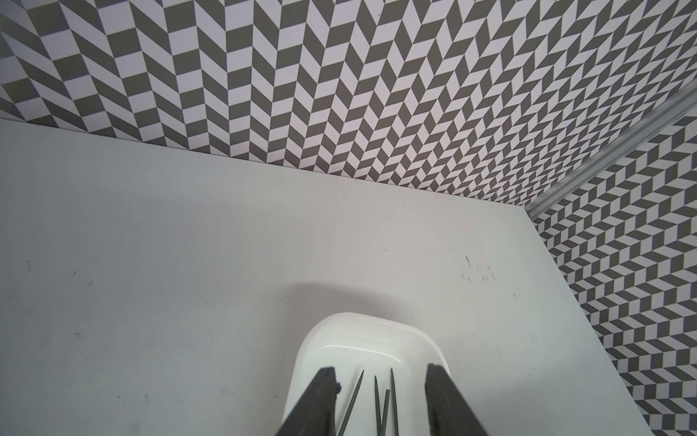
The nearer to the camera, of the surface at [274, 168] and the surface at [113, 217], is the surface at [113, 217].
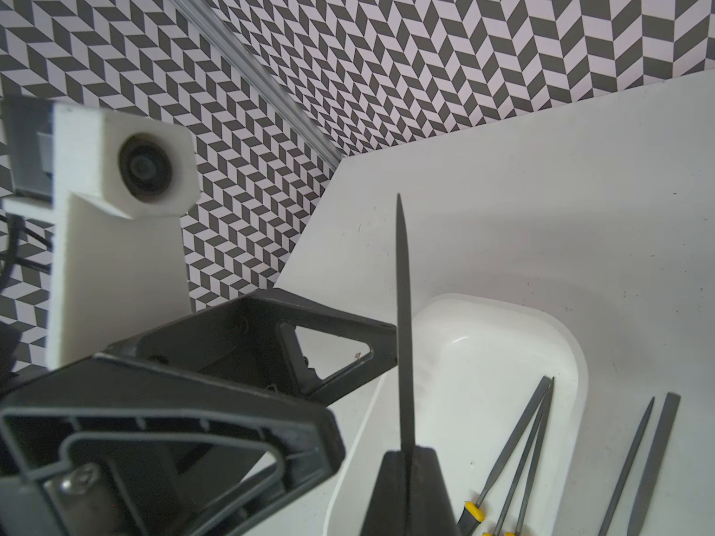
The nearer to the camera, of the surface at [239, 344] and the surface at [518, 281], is the surface at [239, 344].
